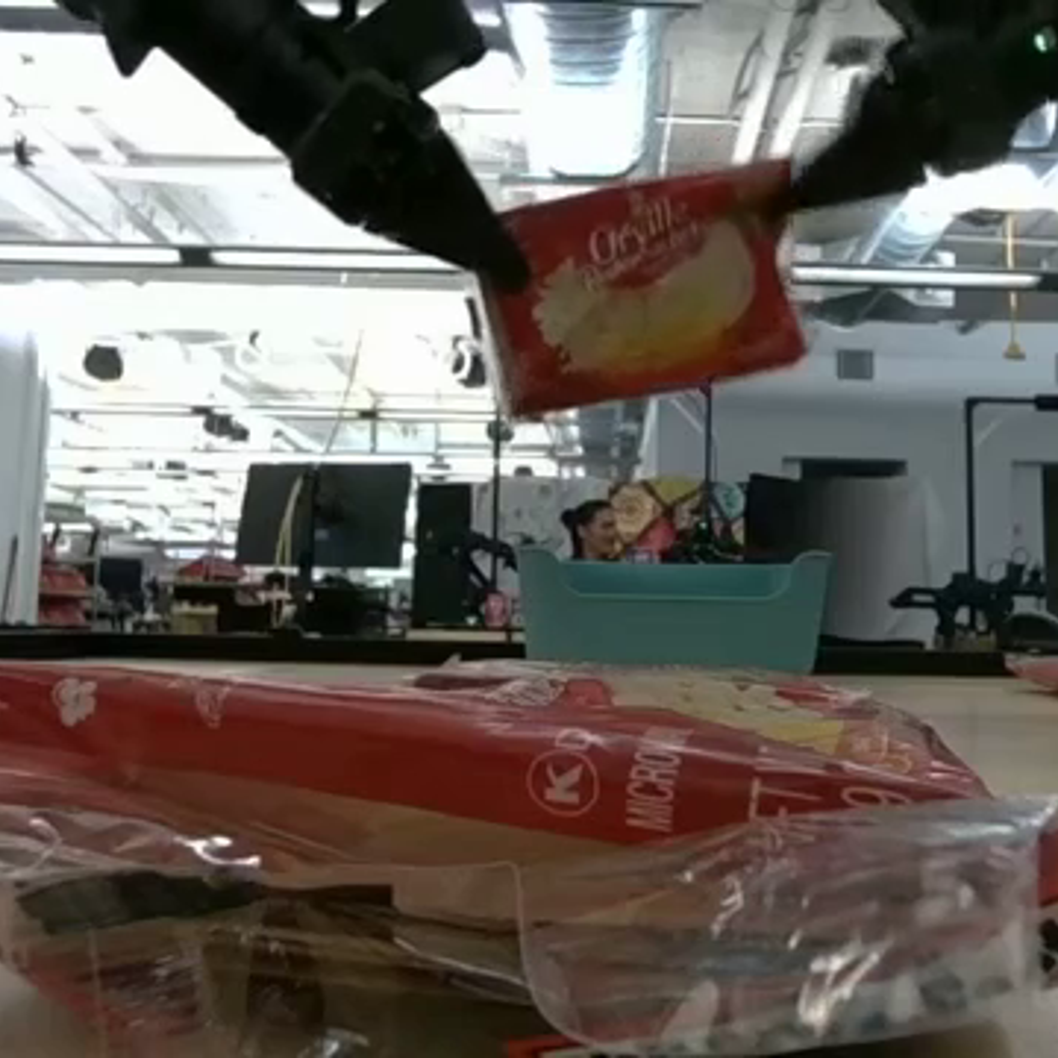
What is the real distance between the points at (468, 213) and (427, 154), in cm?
3.7
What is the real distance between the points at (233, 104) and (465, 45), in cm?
11.4
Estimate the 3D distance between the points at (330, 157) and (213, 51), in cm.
10.5
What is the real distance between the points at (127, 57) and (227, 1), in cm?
5.6
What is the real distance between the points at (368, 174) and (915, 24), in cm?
25.8
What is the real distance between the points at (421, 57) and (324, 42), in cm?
4.6
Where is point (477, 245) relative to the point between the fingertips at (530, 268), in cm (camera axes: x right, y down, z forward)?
-2.5, -0.7, -1.7
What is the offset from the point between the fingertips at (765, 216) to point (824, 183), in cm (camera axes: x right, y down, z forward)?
2.4, -0.7, -2.5
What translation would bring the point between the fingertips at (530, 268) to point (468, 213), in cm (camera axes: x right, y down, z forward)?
-2.8, -2.1, -2.3
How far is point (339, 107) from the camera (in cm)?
38.3
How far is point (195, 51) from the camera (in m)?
0.43
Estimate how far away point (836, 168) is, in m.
0.45
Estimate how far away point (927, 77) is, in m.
0.37
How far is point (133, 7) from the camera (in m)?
0.42
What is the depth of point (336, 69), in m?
0.44
